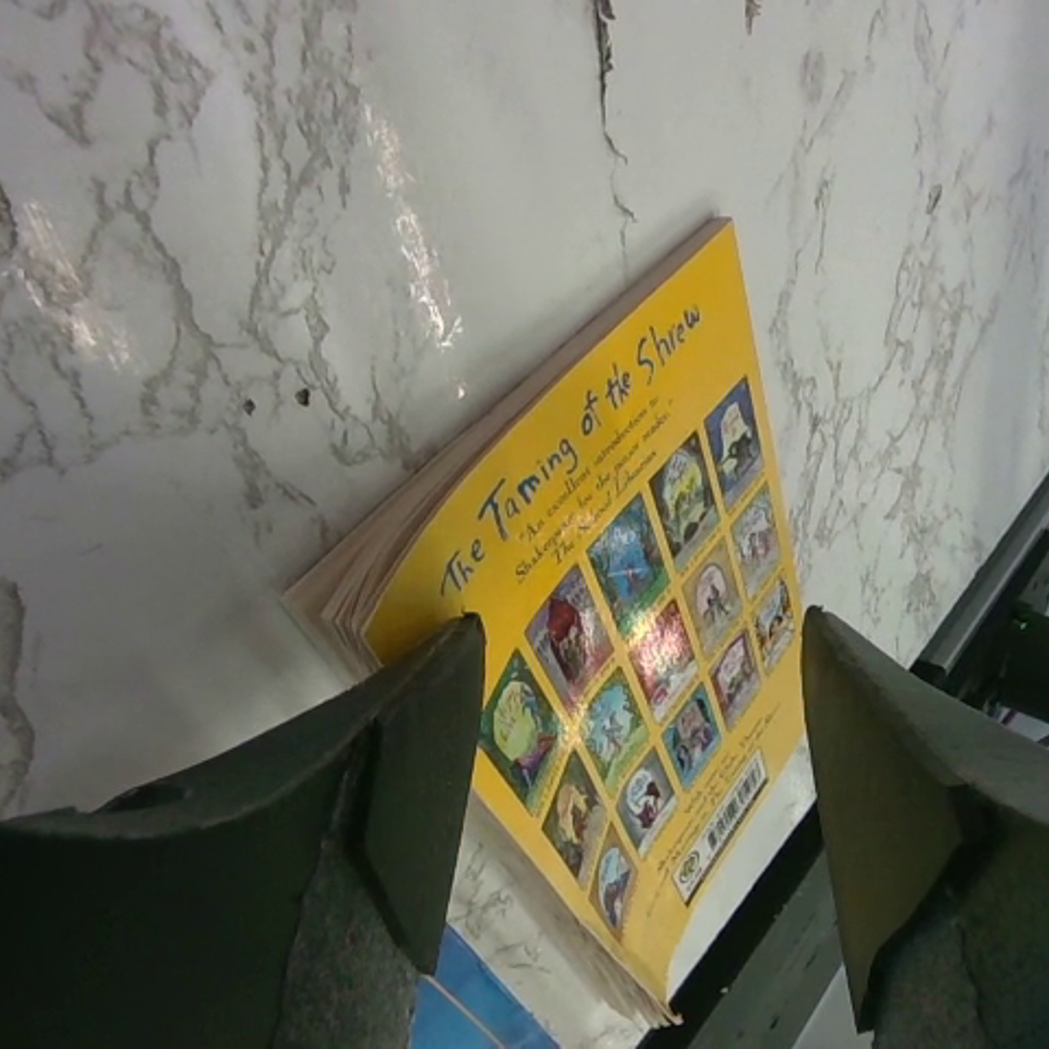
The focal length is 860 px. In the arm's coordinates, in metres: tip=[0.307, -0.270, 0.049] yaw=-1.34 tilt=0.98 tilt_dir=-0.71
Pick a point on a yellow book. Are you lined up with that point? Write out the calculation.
Yellow book: at (606, 519)
Spot straight below the gripper: (519, 586)
Offset right in the picture ≈ 0.029 m
Offset up in the picture ≈ 0.006 m
Picture right, in the arm's axes = (cos(yaw), sin(yaw)) = (cos(-1.34), sin(-1.34)) = (0.229, -0.973)
Picture up, in the arm's axes = (-sin(yaw), cos(yaw)) = (0.973, 0.229)
Move = offset right · picture right + offset up · picture up = 0.029 · (0.229, -0.973) + 0.006 · (0.973, 0.229) = (0.012, -0.027) m
Target = tip + move = (0.307, -0.270) + (0.012, -0.027) = (0.319, -0.297) m
Distance to move = √(0.012² + (-0.027)²) = 0.030 m
Lined up (within 0.02 m)? 0.030 ≥ 0.02, so no
